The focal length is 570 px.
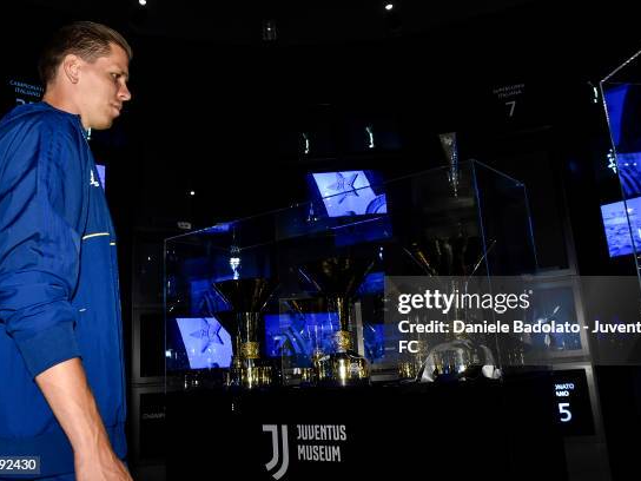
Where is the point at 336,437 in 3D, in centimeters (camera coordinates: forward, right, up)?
(181, 5, -63)

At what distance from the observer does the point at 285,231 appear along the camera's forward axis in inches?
103

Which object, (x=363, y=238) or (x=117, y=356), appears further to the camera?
(x=363, y=238)

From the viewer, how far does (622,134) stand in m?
2.14

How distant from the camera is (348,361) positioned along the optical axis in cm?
201

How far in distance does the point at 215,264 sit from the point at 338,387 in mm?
1135

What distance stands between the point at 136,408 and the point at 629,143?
3.99 metres

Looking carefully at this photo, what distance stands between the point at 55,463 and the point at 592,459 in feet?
13.5

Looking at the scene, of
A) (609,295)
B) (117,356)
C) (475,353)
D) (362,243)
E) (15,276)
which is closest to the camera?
(15,276)

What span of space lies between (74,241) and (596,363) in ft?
13.4

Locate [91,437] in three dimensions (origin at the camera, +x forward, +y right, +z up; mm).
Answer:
(888, -358, -309)

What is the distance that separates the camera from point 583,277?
4282mm

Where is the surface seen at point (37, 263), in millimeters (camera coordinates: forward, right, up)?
(927, -463, -38)

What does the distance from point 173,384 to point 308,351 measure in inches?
27.7

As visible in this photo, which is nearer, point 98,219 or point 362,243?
point 98,219

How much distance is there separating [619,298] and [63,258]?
14.3ft

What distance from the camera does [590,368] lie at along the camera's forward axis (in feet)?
13.5

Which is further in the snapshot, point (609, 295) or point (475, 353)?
point (609, 295)

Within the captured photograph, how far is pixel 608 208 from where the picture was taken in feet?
14.6

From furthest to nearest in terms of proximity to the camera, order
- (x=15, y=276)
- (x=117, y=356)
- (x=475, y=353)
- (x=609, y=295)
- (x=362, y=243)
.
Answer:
1. (x=609, y=295)
2. (x=362, y=243)
3. (x=475, y=353)
4. (x=117, y=356)
5. (x=15, y=276)

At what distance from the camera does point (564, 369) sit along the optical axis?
13.6ft

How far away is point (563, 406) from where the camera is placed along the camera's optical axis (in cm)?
411

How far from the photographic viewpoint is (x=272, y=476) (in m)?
1.94
